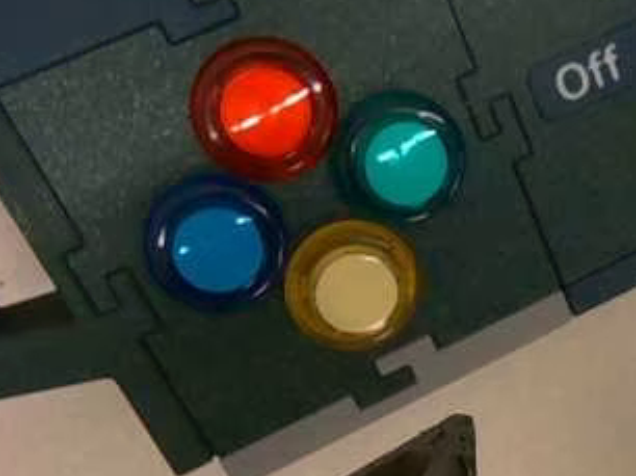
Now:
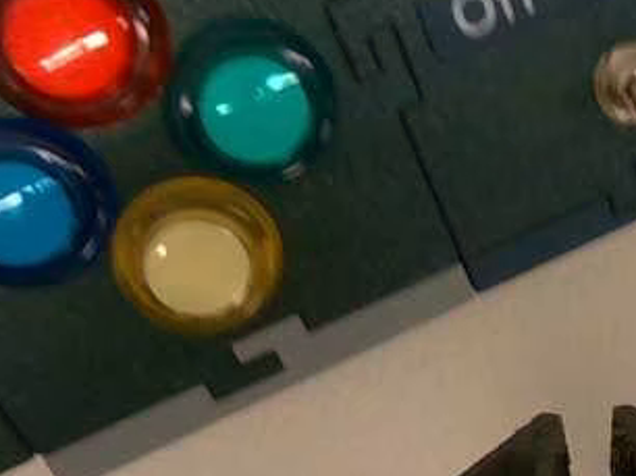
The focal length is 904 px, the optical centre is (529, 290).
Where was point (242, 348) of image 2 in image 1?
[383, 364]
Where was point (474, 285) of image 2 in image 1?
[573, 310]
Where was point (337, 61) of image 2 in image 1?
[466, 124]
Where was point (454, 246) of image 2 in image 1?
[556, 275]
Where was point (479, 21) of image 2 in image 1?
[577, 90]
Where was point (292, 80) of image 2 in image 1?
[432, 139]
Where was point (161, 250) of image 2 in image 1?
[326, 280]
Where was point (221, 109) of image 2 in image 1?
[376, 163]
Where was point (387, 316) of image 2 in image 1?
[501, 336]
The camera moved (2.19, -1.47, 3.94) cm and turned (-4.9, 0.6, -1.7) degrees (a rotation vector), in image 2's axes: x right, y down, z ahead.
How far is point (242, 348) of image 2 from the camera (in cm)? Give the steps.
In image 1: (383, 364)
Lens distortion: small
Corrected for the turn = (383, 364) rotated by (4.9, -0.6, 1.7) degrees = (373, 282)
Disparity in x = 373 - 242 = 131 px
Pixels from centre = 373 - 529 = -156 px
Depth = (focal length × move right - pixels from centre × move ahead) / disparity = (904 × 2.19 - (-156) × 3.94) / 131 = (1979.76 - (-614.64)) / 131 = 2594.4 / 131 = 19.8 cm
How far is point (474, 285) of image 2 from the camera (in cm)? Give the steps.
In image 1: (573, 310)
Lens distortion: small
Corrected for the turn = (573, 310) rotated by (4.9, -0.6, 1.7) degrees = (564, 234)
Disparity in x = 564 - 474 = 90 px
Pixels from centre = 564 - 529 = 35 px
Depth = (focal length × move right - pixels from centre × move ahead) / disparity = (904 × 2.19 - 35 × 3.94) / 90 = (1979.76 - 137.9) / 90 = 1841.86 / 90 = 20.5 cm
